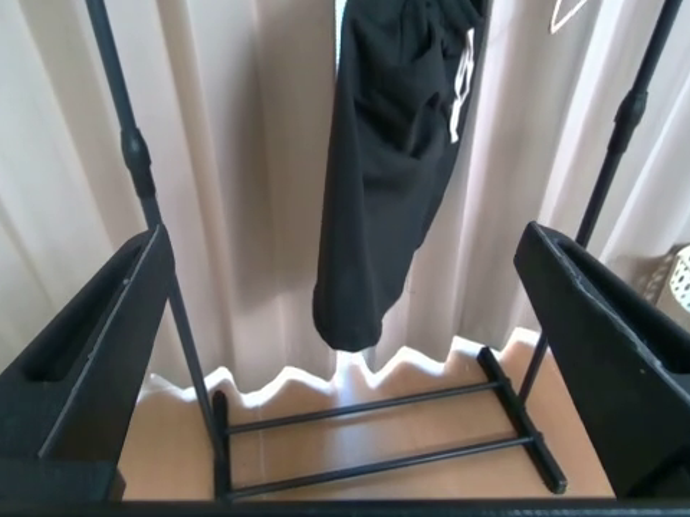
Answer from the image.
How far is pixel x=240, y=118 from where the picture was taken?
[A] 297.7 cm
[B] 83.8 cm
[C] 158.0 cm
[B]
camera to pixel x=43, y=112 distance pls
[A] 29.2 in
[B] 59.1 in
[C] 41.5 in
[A]
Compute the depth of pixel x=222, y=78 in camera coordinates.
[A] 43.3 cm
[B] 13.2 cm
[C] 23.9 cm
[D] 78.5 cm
[D]
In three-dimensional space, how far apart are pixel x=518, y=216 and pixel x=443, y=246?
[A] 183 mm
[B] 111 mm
[A]
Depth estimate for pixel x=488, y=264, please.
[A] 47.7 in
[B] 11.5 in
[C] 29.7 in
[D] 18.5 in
[A]
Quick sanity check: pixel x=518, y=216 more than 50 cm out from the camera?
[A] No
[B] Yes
[B]
